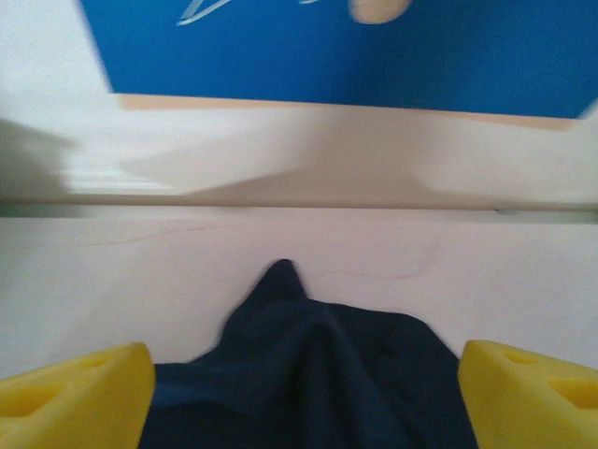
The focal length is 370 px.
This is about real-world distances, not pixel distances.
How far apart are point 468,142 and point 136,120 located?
30.0 cm

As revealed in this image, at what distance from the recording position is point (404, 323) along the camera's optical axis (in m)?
0.340

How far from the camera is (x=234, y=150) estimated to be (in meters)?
0.337

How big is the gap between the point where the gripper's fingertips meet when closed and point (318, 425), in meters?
0.212

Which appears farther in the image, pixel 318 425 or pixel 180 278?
pixel 180 278

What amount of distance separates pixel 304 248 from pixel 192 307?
12.2 cm

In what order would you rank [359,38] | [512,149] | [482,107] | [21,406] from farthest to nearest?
[512,149]
[482,107]
[359,38]
[21,406]

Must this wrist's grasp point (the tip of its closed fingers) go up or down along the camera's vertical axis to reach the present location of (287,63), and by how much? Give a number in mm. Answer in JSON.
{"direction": "up", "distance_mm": 151}

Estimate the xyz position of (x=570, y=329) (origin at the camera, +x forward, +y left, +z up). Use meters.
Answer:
(0.370, -0.276, -0.107)

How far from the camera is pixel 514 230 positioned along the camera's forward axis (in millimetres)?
425

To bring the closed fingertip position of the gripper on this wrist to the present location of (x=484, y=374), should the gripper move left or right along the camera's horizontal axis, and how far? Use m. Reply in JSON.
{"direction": "right", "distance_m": 0.040}

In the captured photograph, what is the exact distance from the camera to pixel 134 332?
1.028 feet

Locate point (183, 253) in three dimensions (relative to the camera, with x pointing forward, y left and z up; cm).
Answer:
(35.7, 11.3, -2.8)

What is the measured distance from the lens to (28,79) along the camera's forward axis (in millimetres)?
262

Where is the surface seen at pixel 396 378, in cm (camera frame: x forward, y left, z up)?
(31.4, -8.3, -13.2)

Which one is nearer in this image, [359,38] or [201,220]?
[359,38]

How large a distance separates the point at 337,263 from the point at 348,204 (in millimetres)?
80

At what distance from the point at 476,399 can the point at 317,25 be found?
0.775 feet

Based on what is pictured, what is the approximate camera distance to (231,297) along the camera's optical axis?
1.117 feet

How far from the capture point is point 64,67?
0.839 feet

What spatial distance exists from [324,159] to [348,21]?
0.135 m

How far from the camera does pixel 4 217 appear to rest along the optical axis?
0.353 meters

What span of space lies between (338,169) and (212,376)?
0.221m

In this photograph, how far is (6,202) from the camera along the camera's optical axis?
36.5 cm

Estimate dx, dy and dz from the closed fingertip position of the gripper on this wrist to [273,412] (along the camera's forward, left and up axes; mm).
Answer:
(189, 22, -110)

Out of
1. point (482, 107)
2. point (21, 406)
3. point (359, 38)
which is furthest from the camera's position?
point (482, 107)
